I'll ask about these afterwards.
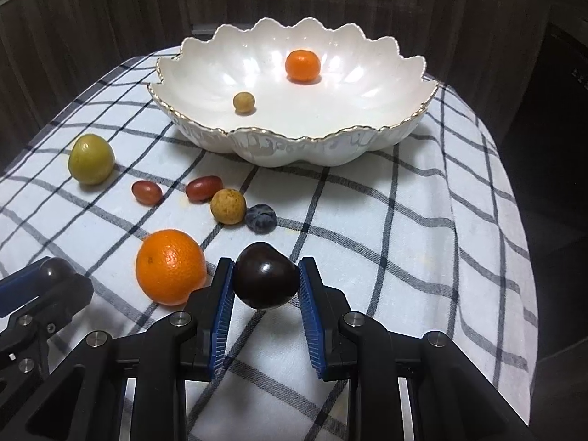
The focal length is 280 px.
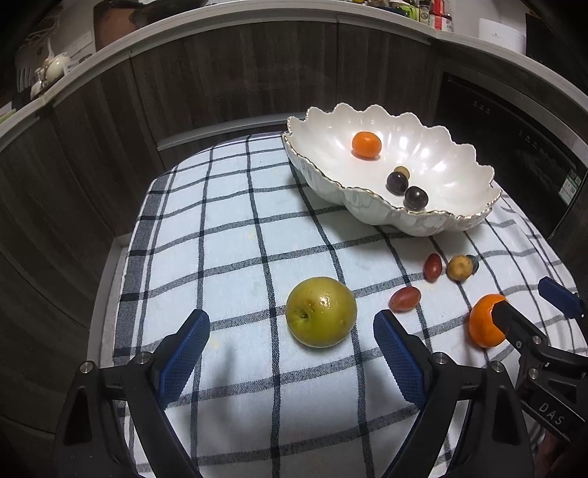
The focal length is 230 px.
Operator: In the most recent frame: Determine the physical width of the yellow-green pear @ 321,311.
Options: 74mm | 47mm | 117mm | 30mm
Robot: 47mm
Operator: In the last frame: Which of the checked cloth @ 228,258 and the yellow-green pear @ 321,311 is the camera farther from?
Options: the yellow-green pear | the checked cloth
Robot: the checked cloth
